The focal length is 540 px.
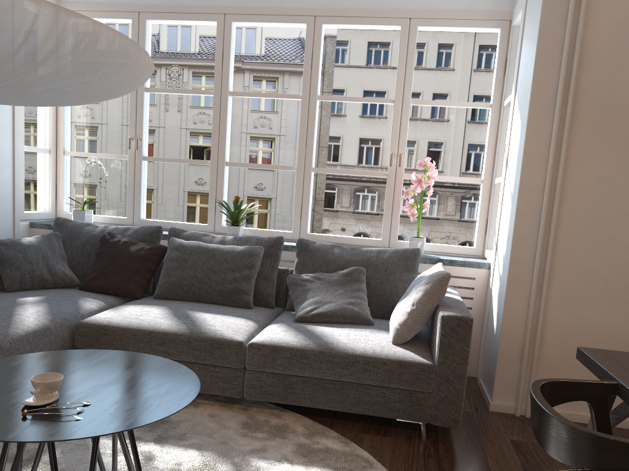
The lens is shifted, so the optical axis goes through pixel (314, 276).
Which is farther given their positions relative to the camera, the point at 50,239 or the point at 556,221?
the point at 50,239

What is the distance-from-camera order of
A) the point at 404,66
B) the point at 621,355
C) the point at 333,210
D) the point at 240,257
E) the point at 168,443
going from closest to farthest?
the point at 621,355 → the point at 168,443 → the point at 240,257 → the point at 404,66 → the point at 333,210

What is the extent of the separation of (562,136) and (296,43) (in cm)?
5922

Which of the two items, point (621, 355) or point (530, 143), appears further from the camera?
point (530, 143)

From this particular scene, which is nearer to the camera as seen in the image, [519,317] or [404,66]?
[519,317]

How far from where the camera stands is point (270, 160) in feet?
195

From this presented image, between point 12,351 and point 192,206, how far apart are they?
200ft

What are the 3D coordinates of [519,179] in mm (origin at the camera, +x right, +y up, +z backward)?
(1132, 533, -3002)

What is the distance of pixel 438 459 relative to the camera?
2.52 meters

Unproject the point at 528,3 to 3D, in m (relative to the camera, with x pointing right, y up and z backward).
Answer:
(1.27, 1.62, -3.23)

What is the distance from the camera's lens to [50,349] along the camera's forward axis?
276cm

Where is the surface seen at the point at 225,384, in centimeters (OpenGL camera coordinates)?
(-46, -56, -281)

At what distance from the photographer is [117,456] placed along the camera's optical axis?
2298 mm

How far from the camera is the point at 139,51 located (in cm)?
191

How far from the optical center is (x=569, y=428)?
4.20ft

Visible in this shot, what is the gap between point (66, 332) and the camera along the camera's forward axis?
2885 millimetres

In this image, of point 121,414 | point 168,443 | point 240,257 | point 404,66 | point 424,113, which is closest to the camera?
point 121,414

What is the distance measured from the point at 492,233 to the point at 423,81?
152 ft

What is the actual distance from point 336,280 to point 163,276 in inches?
44.2

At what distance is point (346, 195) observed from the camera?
58812 millimetres

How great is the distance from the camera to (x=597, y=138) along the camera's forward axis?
2903mm

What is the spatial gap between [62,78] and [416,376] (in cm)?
194

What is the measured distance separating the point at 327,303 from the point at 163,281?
1.10m
